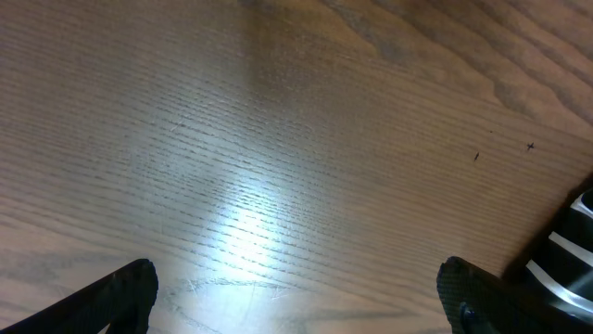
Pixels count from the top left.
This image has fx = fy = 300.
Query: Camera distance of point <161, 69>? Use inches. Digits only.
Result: 6.8
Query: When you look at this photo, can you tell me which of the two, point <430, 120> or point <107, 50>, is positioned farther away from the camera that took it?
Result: point <430, 120>
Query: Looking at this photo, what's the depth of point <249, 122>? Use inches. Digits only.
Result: 7.4
